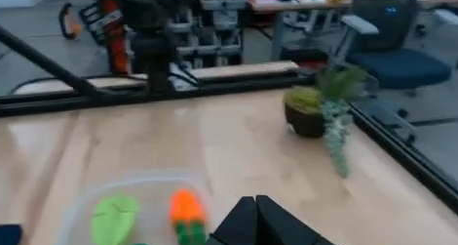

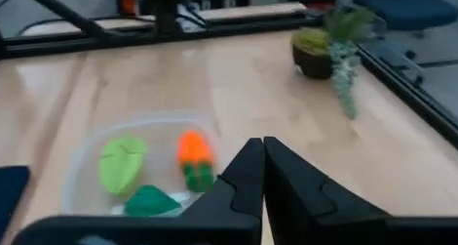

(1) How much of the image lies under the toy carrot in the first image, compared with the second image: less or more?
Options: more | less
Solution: less
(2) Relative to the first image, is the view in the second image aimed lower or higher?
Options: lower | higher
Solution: lower
